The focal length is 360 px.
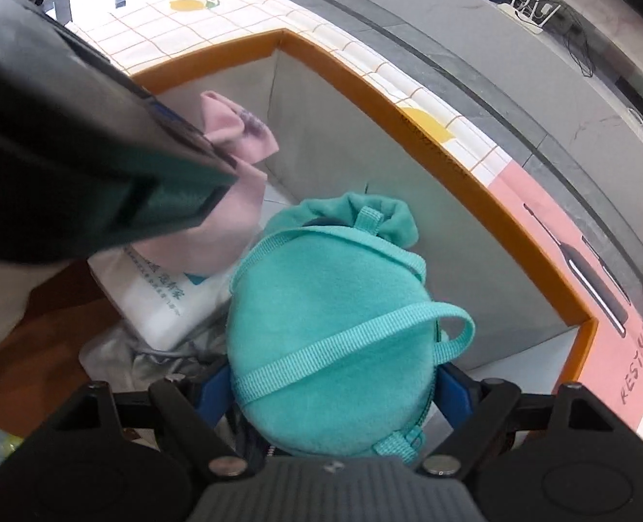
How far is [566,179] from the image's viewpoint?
3.629ft

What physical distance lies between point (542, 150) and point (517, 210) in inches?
43.87

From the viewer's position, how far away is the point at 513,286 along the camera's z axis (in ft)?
0.528

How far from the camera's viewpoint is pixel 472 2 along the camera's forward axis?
108.5cm

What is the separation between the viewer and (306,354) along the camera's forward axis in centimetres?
10.7

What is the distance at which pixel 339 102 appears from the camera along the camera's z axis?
18.0cm

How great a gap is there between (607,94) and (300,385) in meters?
1.581

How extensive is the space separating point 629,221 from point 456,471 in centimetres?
164.0

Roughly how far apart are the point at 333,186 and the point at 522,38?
1.383m

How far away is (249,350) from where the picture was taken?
116mm

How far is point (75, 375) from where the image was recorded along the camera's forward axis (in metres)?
0.166

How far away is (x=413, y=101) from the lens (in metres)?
0.347

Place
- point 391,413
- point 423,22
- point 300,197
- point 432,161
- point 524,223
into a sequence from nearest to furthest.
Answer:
1. point 391,413
2. point 432,161
3. point 300,197
4. point 524,223
5. point 423,22

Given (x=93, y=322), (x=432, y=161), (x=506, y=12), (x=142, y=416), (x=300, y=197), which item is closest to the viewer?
(x=142, y=416)

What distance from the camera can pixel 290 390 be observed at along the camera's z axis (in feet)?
0.358

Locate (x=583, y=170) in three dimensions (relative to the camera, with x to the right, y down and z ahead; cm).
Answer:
(106.0, -38.1, 117.3)

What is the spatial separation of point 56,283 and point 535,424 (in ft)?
0.820

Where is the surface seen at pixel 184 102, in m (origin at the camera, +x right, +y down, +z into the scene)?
(-0.072, -0.084, 0.169)

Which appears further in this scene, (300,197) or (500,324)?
(300,197)

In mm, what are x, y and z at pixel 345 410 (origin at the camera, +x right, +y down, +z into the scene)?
(7, 46, 106)

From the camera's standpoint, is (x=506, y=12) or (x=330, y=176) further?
(x=506, y=12)

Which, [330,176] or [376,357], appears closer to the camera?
[376,357]

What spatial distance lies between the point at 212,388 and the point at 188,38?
0.384 meters
